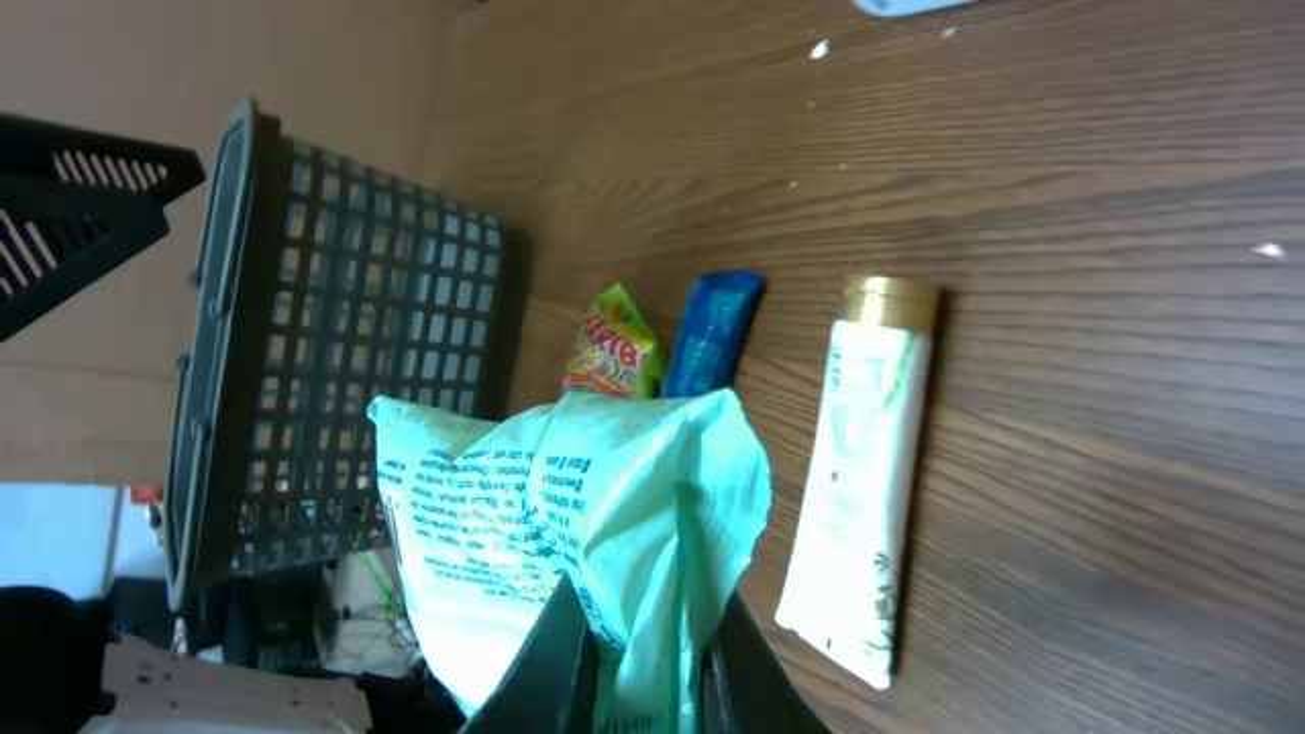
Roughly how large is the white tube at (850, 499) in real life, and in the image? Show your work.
Physical size ≈ 21.1 cm
Opposite edges: (831, 659), (878, 277)
Apparent size = √((878 − 831)² + (659 − 277)²) = 385 px
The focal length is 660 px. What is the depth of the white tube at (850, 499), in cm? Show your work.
Depth = focal length × physical size ÷ apparent size = 660 × 21.1 ÷ 385 = 36.2 cm
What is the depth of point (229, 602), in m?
1.770
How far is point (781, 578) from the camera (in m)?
0.412
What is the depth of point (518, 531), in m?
0.099
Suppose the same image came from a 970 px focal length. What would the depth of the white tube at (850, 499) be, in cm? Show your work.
Depth = focal length × physical size ÷ apparent size = 970 × 21.1 ÷ 385 = 53.2 cm
